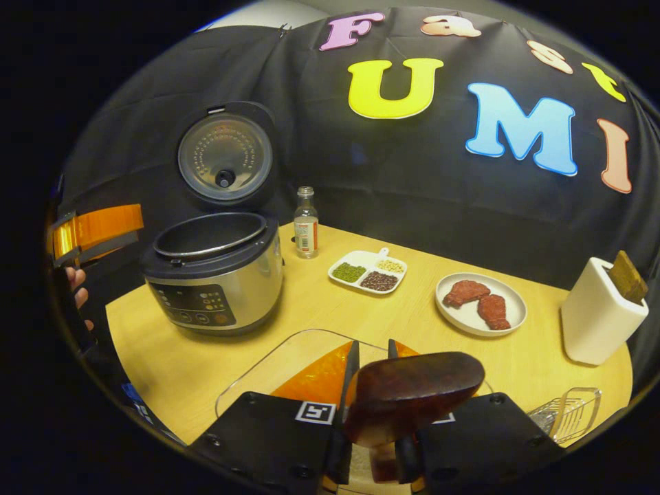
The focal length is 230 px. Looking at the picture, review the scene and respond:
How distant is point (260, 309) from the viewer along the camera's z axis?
0.306 meters

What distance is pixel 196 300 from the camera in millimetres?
248

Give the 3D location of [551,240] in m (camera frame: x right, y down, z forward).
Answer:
(0.627, -0.028, 0.391)

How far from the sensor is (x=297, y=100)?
65.2 centimetres

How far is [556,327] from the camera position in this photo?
0.775 feet

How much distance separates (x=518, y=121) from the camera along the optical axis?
1.108 feet

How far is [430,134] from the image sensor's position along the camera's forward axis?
0.497m

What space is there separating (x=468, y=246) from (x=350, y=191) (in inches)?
16.57

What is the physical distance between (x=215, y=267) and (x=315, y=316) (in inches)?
8.04

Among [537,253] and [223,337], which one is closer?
[223,337]

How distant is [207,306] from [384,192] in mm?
576

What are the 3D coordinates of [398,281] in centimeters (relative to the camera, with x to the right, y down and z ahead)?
(14.4, 8.3, 44.8)

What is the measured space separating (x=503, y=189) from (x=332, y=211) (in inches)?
21.90

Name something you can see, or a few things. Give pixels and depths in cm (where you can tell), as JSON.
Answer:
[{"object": "white chopstick holder", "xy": [597, 323]}, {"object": "clear container", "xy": [257, 375]}, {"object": "wooden utensil", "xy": [627, 276]}, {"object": "dark wooden spoon", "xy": [415, 391]}, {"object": "wire rack", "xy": [566, 412]}, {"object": "small bottle", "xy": [306, 223], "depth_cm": 53.5}]

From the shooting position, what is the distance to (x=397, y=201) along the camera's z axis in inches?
24.65

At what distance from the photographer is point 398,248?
2.064ft

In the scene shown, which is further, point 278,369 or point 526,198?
point 526,198

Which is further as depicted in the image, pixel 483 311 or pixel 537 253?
pixel 537 253
